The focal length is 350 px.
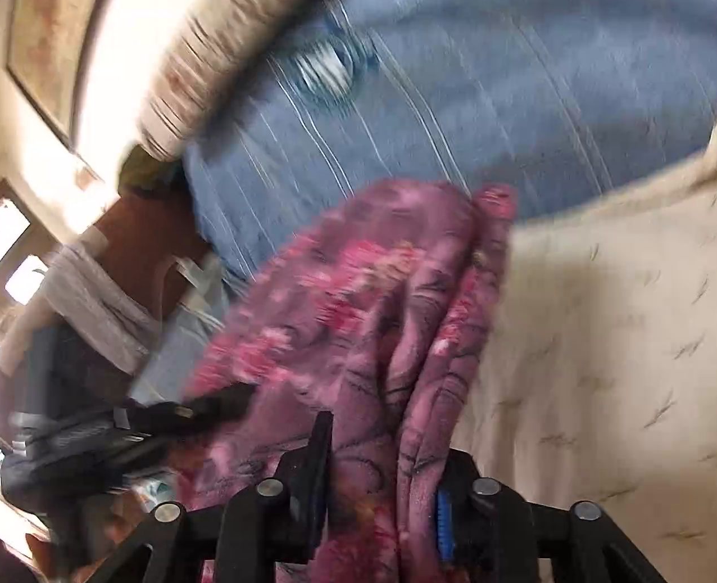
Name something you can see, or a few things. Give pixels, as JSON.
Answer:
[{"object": "pillow", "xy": [646, 339]}]

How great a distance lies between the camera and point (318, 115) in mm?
447

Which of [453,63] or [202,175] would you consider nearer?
[453,63]

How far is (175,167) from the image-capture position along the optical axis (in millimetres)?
718

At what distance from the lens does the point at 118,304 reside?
662mm

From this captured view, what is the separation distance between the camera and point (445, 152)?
373 millimetres

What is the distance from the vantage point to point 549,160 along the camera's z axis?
11.96 inches

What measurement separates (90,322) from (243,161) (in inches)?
19.37

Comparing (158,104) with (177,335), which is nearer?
(158,104)

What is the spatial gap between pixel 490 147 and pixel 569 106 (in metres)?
0.104

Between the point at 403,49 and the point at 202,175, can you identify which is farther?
the point at 202,175

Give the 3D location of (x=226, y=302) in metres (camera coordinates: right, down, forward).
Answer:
(-0.277, 0.019, 0.690)

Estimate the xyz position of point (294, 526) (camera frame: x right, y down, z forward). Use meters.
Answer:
(-0.015, 0.053, 0.064)

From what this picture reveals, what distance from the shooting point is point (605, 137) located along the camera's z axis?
0.253 m

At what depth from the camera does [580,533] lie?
1.92 inches

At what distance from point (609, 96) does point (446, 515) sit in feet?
1.216

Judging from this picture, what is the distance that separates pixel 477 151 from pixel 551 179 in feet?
0.288

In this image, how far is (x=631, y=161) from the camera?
0.800ft
